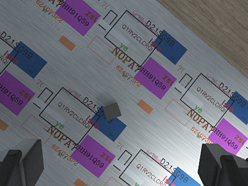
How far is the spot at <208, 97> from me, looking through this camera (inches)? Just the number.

18.5

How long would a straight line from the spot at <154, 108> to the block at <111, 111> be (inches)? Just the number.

3.8

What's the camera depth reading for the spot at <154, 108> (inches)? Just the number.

18.1

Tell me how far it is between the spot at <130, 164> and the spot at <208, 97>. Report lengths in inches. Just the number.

9.1

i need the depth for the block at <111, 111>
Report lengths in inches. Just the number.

16.9

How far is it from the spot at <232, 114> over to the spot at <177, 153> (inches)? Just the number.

6.1

